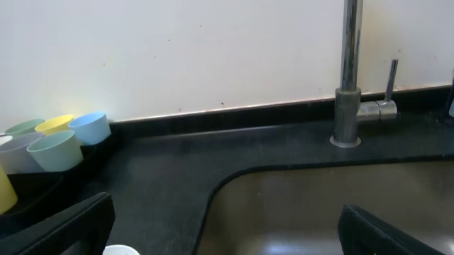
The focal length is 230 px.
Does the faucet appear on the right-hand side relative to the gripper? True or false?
True
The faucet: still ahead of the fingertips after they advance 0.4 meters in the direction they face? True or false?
False
